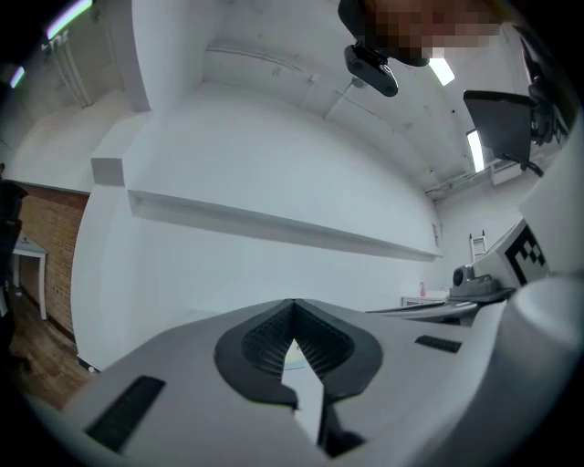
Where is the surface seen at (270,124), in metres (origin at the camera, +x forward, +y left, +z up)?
(1.194, 0.223, 1.121)

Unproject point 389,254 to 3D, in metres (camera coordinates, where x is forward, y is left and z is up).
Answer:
(1.747, -1.405, -0.318)

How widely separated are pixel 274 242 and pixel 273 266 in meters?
0.204

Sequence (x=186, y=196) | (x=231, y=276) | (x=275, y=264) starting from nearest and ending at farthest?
1. (x=186, y=196)
2. (x=231, y=276)
3. (x=275, y=264)

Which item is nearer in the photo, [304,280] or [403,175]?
[304,280]

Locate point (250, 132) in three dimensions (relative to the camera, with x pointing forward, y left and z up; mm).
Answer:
(1085, 387, 935)

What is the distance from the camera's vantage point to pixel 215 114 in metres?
0.985

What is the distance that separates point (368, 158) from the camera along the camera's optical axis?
69.16 inches

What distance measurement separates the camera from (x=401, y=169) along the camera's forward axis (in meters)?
2.215

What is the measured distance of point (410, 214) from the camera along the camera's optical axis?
1.957 metres

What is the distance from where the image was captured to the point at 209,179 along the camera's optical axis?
2.871 ft

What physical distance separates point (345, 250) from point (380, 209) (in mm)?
749

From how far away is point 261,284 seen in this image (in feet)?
3.371

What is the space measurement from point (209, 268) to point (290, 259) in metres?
0.649

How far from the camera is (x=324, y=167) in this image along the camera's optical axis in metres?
1.329

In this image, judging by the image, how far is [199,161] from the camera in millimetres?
863

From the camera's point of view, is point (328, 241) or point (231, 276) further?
point (328, 241)

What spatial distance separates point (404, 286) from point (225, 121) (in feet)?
10.564

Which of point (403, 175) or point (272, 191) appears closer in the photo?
point (272, 191)

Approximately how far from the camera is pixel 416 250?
1890mm

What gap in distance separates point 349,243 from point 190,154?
1718 millimetres

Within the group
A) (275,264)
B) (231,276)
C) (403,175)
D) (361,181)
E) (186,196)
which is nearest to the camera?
(186,196)

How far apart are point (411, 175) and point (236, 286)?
3670 millimetres
